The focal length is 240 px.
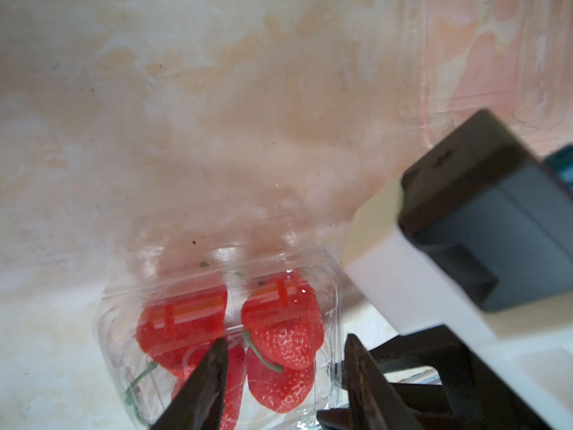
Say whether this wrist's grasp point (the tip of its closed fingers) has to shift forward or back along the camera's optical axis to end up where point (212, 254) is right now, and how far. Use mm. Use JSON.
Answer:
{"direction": "forward", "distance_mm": 31}

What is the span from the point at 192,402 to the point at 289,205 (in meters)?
0.089

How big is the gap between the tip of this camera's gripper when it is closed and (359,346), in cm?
2.9

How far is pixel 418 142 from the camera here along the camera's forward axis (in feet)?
0.467

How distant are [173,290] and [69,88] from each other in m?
0.094

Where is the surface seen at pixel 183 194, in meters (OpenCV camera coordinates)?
(-0.049, -0.009, 0.113)

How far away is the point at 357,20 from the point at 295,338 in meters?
0.143

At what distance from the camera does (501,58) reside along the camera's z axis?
0.461 feet

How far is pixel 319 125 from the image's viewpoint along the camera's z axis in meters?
0.122

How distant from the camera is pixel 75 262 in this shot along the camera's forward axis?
0.357 feet

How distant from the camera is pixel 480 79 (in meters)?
0.141

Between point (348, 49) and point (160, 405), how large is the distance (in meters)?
0.206

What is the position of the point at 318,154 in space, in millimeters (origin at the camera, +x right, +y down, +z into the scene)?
(17, -30, 127)

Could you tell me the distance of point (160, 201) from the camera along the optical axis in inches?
4.38

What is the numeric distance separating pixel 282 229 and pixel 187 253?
0.168ft

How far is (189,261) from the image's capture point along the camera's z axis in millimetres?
125

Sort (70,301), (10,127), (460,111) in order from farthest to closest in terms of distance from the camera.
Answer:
(460,111) > (70,301) > (10,127)

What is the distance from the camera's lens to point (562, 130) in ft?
0.574

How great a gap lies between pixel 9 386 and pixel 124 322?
2.37 inches

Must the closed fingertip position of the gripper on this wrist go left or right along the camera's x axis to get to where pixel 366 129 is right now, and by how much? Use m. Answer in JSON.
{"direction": "right", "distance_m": 0.044}

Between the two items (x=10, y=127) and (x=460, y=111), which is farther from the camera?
(x=460, y=111)

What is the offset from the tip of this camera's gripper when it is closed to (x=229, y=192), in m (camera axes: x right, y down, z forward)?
(-0.027, -0.060, 0.023)

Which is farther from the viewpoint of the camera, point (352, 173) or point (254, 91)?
point (352, 173)

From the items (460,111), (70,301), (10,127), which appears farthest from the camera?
(460,111)

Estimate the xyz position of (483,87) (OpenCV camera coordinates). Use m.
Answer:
(0.117, -0.071, 0.143)

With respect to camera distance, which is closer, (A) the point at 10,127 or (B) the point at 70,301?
(A) the point at 10,127

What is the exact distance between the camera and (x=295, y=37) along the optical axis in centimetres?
10.6
